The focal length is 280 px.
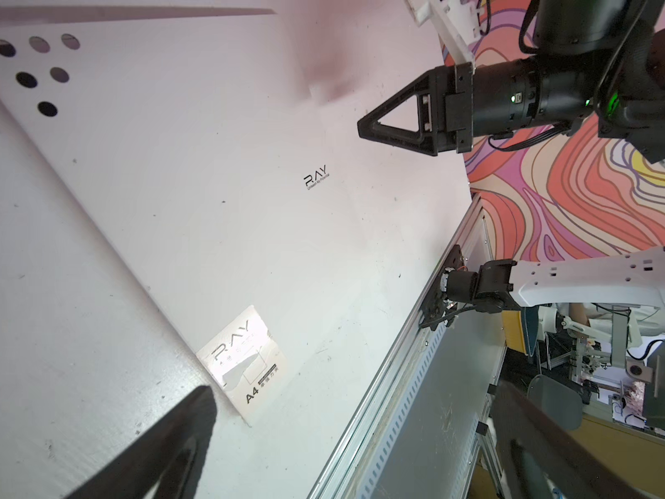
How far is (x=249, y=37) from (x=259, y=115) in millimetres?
69

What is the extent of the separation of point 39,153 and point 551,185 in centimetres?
83.5

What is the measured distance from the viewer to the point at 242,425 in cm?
28.3

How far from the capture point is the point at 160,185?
22.8 cm

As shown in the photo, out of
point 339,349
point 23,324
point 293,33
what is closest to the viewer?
point 23,324

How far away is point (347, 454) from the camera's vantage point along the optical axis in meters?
0.393

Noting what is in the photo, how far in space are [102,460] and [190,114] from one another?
0.252m

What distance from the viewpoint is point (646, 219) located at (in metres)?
0.550

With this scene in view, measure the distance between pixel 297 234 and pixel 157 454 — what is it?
0.258 meters

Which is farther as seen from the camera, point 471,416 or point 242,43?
point 471,416

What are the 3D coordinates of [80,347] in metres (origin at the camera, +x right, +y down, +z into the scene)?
(-0.169, 0.062, 0.200)

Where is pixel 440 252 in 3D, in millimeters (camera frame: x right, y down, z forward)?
(234, 6, 584)

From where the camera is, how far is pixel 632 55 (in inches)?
7.66

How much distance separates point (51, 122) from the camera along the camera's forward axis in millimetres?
187

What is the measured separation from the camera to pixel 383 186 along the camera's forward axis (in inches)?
17.26

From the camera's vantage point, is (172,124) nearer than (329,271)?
Yes

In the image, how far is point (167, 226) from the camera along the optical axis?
9.16 inches

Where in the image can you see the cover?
(207, 194)
